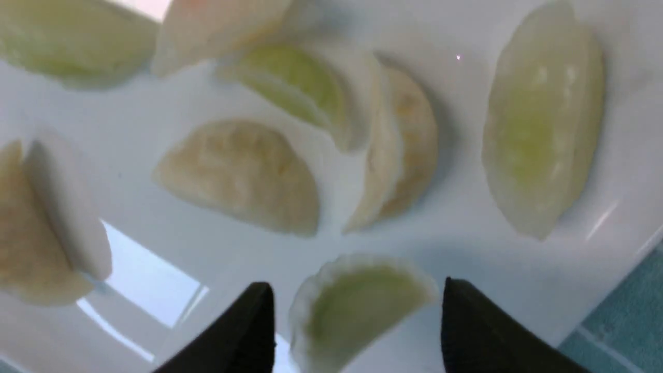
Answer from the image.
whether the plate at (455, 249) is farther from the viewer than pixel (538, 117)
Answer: Yes
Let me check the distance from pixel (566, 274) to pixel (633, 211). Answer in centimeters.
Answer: 3.1 cm
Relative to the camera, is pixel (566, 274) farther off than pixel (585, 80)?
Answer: Yes
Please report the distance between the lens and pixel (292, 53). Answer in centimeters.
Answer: 14.8 cm
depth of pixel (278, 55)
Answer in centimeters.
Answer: 14.7 cm
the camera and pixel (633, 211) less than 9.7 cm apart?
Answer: No
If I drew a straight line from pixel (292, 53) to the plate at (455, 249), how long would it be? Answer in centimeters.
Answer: 8.9 cm
